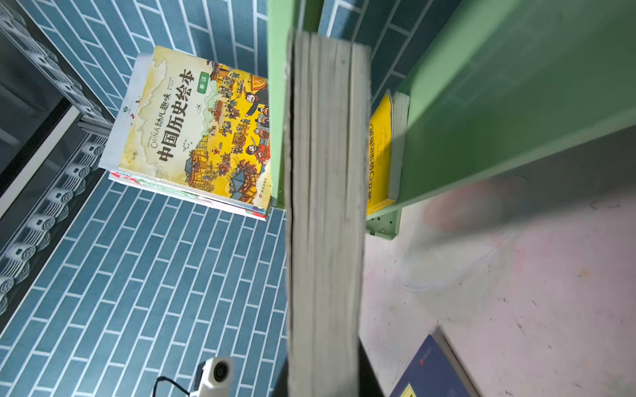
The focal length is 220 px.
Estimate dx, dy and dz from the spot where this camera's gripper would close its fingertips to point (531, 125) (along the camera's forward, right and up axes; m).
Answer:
(0.040, 0.126, 0.096)

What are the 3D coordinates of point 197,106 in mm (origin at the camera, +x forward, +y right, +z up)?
(361, -202, 151)

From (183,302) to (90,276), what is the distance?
251 mm

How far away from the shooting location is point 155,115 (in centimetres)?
35.5

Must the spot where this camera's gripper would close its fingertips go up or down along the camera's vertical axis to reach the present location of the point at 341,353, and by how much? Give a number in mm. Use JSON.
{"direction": "up", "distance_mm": 17}

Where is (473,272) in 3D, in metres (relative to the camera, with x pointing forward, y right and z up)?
(0.293, 0.196, -0.081)

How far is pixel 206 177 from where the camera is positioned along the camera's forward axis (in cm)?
35.7

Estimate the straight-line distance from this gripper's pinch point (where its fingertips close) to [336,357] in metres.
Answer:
0.044

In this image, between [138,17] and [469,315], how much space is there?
2.322 feet

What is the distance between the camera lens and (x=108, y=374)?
556 mm

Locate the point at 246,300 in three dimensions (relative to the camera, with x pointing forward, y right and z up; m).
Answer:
(0.688, -0.234, -0.271)

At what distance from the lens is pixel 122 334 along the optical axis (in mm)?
589

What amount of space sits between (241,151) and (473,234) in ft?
1.190

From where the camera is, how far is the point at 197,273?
0.680 meters

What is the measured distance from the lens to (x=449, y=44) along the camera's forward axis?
24.7 cm

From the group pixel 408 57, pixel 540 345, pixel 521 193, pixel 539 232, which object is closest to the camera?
pixel 540 345

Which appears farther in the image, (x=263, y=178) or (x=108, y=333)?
(x=108, y=333)

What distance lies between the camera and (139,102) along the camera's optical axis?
1.155 ft

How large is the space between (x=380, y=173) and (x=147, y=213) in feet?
2.451

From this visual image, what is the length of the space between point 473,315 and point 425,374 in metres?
0.105

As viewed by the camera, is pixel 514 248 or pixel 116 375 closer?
pixel 514 248

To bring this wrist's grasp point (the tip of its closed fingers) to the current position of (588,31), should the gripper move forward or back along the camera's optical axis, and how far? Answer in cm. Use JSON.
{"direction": "forward", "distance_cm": 2.4}

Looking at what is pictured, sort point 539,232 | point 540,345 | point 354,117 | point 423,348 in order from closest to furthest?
point 354,117 → point 540,345 → point 539,232 → point 423,348

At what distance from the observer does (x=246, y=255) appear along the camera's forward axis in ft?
2.399

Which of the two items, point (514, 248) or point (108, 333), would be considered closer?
point (514, 248)

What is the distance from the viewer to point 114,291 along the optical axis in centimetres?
61.6

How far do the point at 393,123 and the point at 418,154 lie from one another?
0.062 metres
